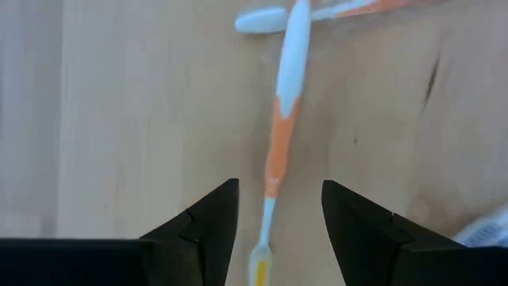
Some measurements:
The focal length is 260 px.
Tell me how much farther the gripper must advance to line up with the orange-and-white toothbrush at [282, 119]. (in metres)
0.055 metres
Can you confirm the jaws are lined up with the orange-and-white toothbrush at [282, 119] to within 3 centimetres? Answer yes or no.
Yes
